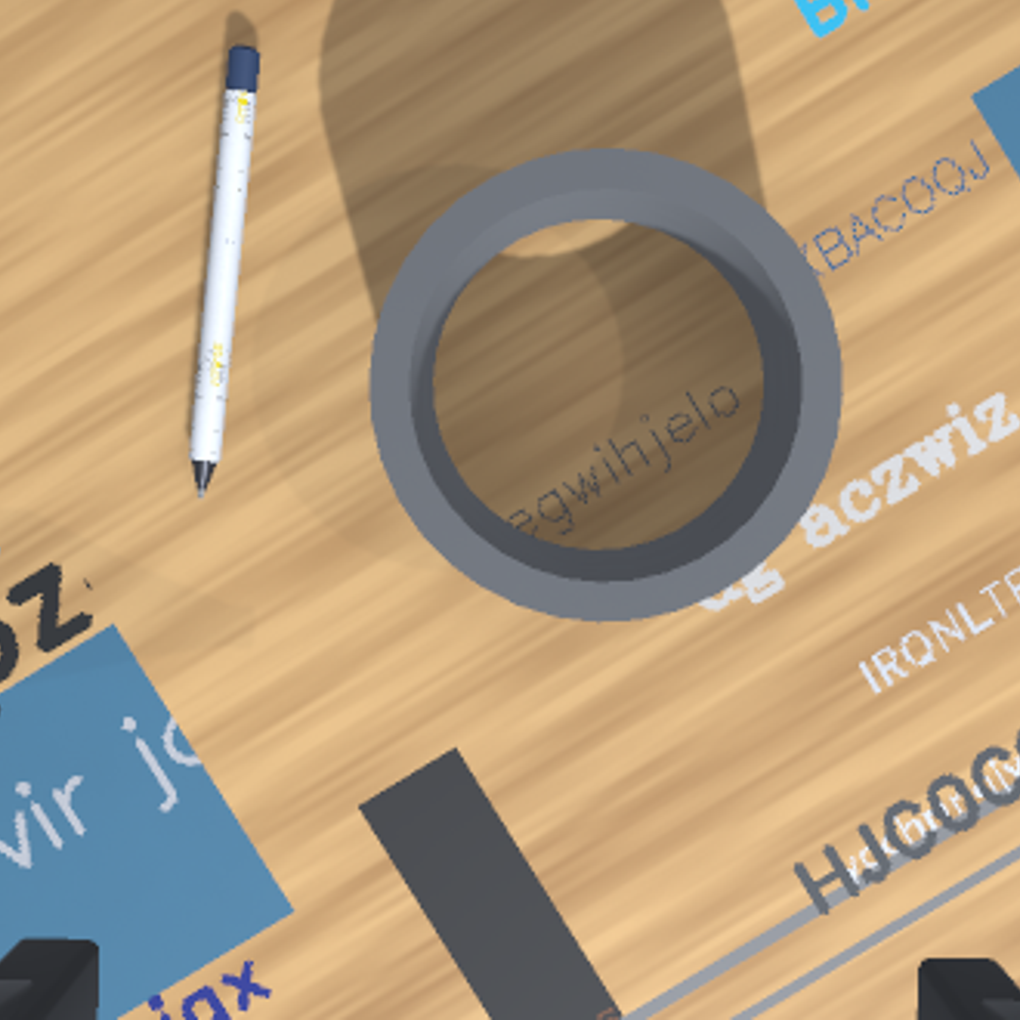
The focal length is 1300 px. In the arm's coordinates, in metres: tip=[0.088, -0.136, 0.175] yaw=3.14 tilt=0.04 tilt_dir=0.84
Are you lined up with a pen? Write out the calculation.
Pen: pixel (224, 264)
Going straight down, the gripper lands at: (537, 655)
Gap right in the image ≈ -0.073 m
Gap up in the image ≈ 0.088 m
Image right, in the arm's axes = (cos(yaw), sin(yaw)) = (cos(3.14), sin(3.14)) = (-1.000, 0.002)
Image up, in the arm's axes = (-sin(yaw), cos(yaw)) = (-0.002, -1.000)
Move = gap right × image right + gap up × image up = -0.073 × (-1.000, 0.002) + 0.088 × (-0.002, -1.000) = (0.073, -0.088) m
New position = tip + move = (0.088, -0.136) + (0.073, -0.088) = (0.161, -0.224) m
Length of the move = √(0.073² + (-0.088)²) = 0.114 m
Lined up (within 0.02 m)? 0.114 ≥ 0.02, so no
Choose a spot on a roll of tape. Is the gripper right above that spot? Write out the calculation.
Roll of tape: pixel (783, 412)
Going straight down, the gripper lands at: (537, 655)
Gap right in the image ≈ 0.050 m
Gap up in the image ≈ 0.059 m
Image right, in the arm's axes = (cos(yaw), sin(yaw)) = (cos(3.14), sin(3.14)) = (-1.000, 0.002)
Image up, in the arm's axes = (-sin(yaw), cos(yaw)) = (-0.002, -1.000)
Move = gap right × image right + gap up × image up = 0.050 × (-1.000, 0.002) + 0.059 × (-0.002, -1.000) = (-0.050, -0.059) m
New position = tip + move = (0.088, -0.136) + (-0.050, -0.059) = (0.038, -0.195) m
Length of the move = √((-0.050)² + (-0.059)²) = 0.077 m
Lined up (within 0.02 m)? 0.077 ≥ 0.02, so no
